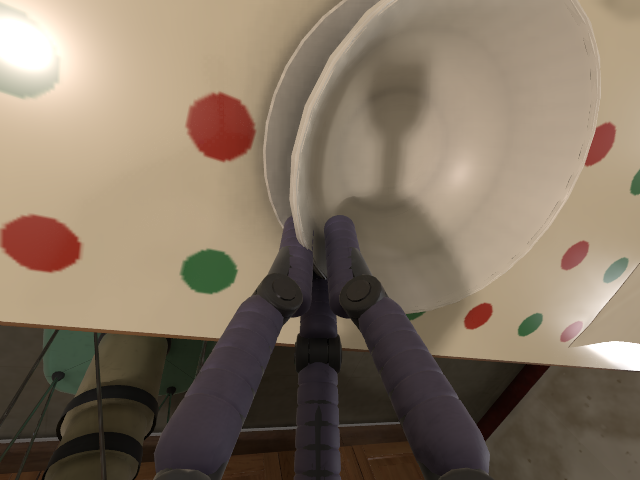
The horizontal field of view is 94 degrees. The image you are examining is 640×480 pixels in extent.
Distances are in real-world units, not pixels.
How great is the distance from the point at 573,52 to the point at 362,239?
0.12 metres

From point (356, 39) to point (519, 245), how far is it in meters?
0.13

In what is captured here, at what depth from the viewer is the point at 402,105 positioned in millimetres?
153

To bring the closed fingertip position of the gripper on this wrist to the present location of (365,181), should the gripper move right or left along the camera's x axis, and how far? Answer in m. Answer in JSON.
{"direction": "right", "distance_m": 0.026}

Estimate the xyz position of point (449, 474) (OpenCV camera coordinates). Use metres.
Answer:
(0.022, 0.039, 0.050)

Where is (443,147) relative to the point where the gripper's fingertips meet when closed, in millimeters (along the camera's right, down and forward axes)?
(72, -58, 41)

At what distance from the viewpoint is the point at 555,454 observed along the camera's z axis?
1732mm

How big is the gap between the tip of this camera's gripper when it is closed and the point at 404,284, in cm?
5.7

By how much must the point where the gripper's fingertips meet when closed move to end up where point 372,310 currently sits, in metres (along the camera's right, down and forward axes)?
(0.015, 0.016, -0.047)

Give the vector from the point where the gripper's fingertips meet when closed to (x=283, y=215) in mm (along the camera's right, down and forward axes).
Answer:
(-18, -17, 22)

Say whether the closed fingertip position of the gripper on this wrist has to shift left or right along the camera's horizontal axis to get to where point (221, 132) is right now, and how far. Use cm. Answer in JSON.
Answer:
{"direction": "left", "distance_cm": 4.6}

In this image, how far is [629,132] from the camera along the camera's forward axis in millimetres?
217

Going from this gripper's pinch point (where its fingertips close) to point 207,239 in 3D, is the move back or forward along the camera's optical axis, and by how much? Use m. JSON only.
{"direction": "forward", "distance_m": 0.033}

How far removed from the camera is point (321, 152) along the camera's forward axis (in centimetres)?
13.9

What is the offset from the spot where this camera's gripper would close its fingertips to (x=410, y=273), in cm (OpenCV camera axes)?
(5.1, 1.4, 3.4)

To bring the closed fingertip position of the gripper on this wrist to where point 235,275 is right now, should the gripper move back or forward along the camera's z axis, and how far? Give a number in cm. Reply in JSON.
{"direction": "forward", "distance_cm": 4.8}

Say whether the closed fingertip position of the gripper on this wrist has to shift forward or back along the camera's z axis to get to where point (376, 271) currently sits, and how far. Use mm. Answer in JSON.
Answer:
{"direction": "forward", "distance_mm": 29}

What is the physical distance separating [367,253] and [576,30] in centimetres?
12.1

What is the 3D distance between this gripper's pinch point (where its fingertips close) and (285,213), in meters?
0.03

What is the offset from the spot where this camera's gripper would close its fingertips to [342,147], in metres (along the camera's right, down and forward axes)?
(0.012, -0.052, 0.024)
